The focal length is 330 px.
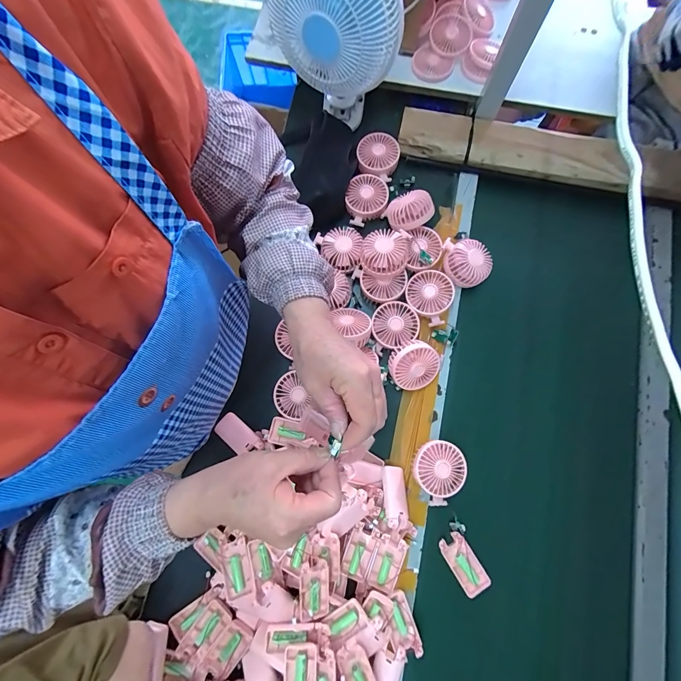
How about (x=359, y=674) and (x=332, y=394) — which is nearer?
(x=332, y=394)

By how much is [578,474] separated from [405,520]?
36.5cm

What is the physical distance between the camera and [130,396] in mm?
234

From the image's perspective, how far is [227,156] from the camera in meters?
0.286

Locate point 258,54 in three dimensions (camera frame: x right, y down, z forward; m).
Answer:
(-0.187, -0.654, 0.758)

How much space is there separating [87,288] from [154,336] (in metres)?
0.051

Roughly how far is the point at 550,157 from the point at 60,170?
84.1cm

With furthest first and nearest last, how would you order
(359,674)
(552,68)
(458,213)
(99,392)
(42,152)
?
(552,68), (458,213), (359,674), (99,392), (42,152)

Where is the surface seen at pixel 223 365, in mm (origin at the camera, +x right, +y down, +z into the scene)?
(-134, 29, 382)

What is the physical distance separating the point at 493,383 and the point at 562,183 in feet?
1.478

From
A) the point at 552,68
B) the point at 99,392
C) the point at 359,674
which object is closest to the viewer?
the point at 99,392

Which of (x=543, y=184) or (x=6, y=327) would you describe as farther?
(x=543, y=184)

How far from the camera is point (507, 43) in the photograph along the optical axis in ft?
2.586

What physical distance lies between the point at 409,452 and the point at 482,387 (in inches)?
9.83

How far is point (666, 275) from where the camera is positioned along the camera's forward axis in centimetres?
67.7

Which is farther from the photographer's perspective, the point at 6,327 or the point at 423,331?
the point at 423,331

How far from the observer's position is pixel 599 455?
62.0 centimetres

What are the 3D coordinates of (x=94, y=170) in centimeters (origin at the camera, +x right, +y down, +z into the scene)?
(-13.2, -9.1, 17.8)

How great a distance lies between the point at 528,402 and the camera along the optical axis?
2.255 feet

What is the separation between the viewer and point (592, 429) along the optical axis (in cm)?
63.2

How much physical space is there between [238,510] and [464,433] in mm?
631

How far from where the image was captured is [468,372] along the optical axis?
748 millimetres

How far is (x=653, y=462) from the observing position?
23.79 inches
